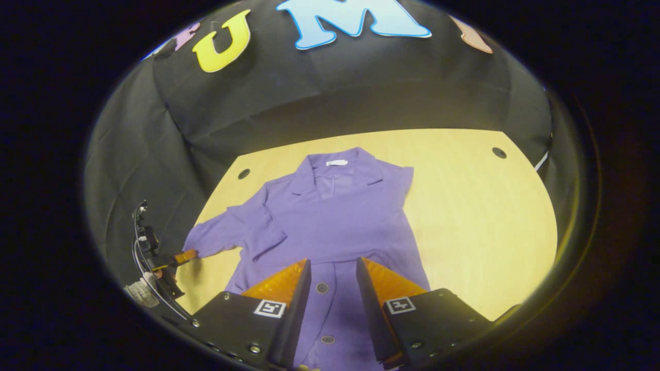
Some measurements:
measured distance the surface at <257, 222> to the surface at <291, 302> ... 0.328 meters
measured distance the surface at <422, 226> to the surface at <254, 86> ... 0.639 meters
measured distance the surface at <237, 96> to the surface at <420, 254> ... 0.726 meters
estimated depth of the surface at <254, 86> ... 0.405 meters
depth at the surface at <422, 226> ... 0.262 meters
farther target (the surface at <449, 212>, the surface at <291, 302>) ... the surface at <449, 212>
